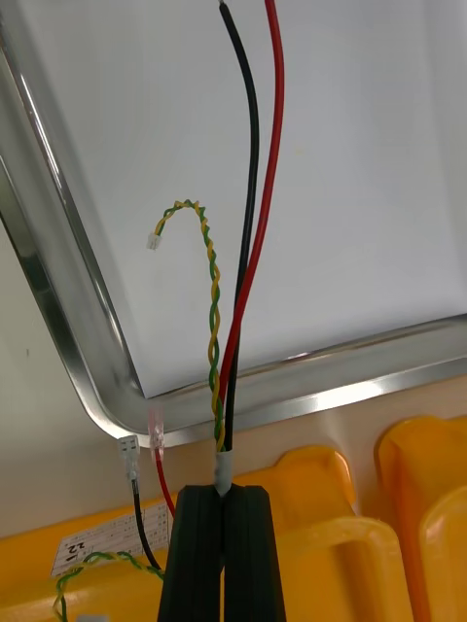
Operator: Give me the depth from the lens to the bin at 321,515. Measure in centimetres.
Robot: Around 19.0 cm
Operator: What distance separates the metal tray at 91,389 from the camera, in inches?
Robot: Around 7.9 in
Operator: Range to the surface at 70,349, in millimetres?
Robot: Around 191 mm
